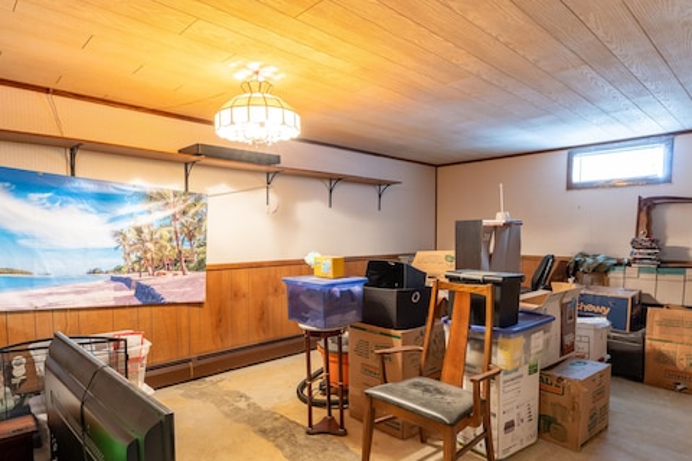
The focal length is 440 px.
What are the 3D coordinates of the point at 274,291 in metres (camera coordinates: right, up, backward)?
(-0.73, -0.63, -4.44)

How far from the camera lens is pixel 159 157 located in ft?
11.8

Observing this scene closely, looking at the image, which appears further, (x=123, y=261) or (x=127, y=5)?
(x=123, y=261)

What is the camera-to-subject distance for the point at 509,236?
11.2ft

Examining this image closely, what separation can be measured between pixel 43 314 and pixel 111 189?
1024mm

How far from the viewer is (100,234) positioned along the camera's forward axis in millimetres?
3279

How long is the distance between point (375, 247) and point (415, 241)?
2.81ft

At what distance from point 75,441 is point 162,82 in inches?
104

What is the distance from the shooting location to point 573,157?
17.4 feet

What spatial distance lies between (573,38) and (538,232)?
11.8 feet

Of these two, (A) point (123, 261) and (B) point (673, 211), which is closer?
(A) point (123, 261)

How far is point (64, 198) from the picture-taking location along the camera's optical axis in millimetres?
3116

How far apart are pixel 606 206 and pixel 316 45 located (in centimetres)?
410

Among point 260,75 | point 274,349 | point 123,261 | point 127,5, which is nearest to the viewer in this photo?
point 127,5

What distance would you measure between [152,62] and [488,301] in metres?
2.33

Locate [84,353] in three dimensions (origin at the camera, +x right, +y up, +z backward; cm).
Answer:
(-56, -26, -91)

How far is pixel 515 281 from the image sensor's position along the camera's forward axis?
8.21 ft

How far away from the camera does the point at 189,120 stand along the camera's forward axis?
385cm

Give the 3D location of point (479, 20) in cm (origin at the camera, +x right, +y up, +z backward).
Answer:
(62, 98, -215)

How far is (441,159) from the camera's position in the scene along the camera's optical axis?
6062mm

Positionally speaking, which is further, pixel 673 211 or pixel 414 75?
pixel 673 211

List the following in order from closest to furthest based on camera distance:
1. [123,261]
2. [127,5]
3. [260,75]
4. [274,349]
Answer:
1. [127,5]
2. [260,75]
3. [123,261]
4. [274,349]

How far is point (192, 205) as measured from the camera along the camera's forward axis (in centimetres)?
382
